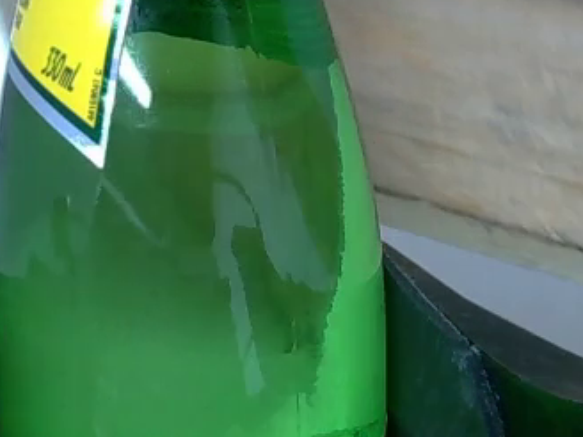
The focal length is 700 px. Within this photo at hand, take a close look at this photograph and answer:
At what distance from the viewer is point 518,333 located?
99 millimetres

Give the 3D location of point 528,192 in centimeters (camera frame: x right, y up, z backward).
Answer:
(5.9, 0.7, -18.3)

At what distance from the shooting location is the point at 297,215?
8.9cm

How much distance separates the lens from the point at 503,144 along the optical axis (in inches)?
7.50

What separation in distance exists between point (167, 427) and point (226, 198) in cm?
2.9

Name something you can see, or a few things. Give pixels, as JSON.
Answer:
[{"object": "tall green glass bottle", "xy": [187, 262]}]

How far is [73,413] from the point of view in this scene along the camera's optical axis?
88mm

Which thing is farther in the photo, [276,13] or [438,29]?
[438,29]

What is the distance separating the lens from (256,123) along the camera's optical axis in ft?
0.277

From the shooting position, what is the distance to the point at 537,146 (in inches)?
7.52

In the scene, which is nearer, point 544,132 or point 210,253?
point 210,253

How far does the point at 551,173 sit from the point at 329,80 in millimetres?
112

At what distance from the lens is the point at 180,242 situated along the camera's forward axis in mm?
83

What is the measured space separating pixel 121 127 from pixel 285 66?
0.022m

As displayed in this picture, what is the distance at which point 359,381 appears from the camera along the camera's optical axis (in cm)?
10.1

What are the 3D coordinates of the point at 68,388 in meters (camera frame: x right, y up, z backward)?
(-0.028, -0.021, -0.087)

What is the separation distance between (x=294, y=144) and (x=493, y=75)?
0.133m
